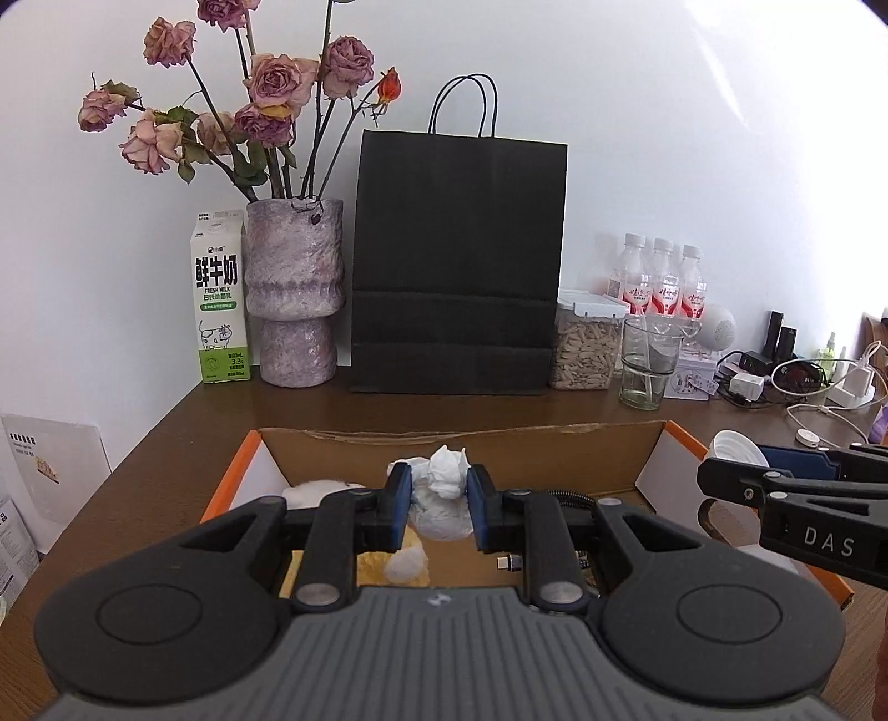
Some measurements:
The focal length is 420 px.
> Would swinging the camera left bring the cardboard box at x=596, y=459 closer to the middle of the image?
no
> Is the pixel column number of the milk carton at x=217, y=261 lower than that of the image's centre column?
yes
